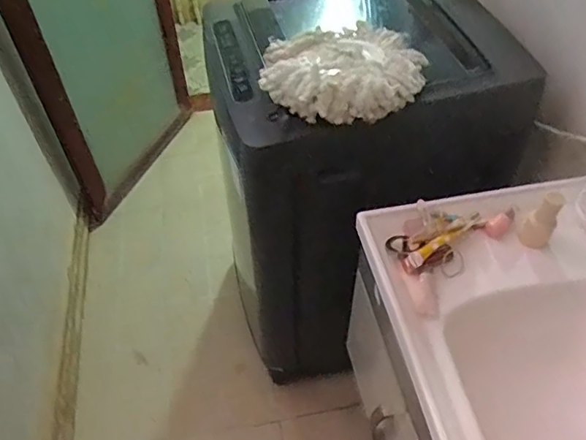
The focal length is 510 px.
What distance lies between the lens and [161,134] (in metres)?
2.181

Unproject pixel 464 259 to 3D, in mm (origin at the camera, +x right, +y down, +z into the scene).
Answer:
(246, 57, 736)

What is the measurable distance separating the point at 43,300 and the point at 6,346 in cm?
19.9

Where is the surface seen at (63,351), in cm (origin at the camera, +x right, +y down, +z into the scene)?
(-62.7, 36.0, 139.8)

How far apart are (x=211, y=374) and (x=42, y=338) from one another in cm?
46.7

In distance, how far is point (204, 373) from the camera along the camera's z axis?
1.486 m

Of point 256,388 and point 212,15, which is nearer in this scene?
point 212,15

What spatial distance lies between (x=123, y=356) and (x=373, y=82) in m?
1.181

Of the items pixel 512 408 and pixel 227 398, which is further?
pixel 227 398

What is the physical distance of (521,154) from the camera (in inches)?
38.72

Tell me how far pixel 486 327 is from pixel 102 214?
1.443 meters

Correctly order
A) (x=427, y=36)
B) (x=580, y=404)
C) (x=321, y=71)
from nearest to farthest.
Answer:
(x=580, y=404)
(x=321, y=71)
(x=427, y=36)

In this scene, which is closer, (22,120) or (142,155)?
(22,120)

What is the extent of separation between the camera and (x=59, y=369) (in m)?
1.371

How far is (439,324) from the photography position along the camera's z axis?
67.7 cm

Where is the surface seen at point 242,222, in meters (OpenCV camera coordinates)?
(-0.170, 0.009, 1.712)

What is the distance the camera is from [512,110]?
2.984ft

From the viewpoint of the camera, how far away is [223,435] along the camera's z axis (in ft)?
4.516

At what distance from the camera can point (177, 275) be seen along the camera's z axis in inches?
65.93

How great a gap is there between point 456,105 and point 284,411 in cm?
93.3

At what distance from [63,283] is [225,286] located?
46.8 cm

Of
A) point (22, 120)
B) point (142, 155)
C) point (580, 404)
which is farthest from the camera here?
point (142, 155)

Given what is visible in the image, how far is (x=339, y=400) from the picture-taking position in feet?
4.550
